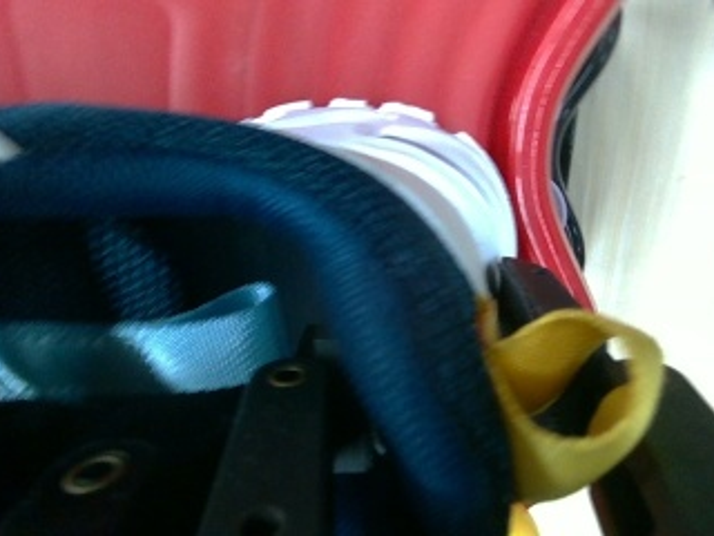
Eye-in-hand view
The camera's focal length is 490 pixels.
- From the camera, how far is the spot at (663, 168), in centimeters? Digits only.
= 38.9
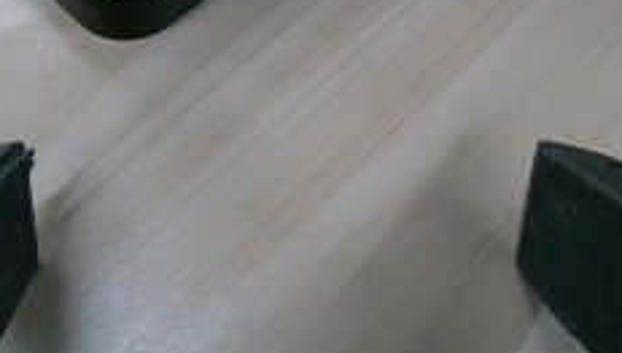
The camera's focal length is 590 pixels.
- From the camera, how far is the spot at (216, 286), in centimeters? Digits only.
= 9.9
